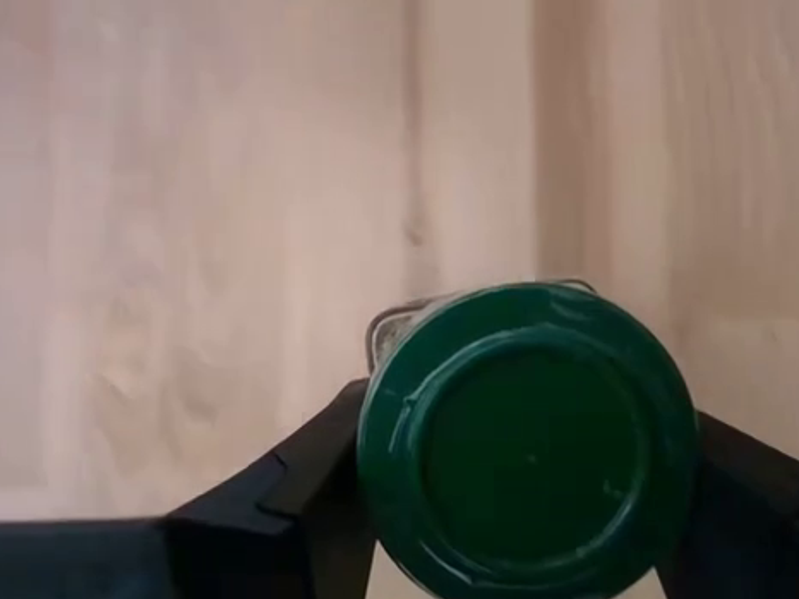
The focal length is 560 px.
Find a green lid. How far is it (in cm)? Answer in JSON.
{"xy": [528, 426], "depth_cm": 7.2}
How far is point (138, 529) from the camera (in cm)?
3.4
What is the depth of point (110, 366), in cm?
20.8
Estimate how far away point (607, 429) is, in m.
0.072
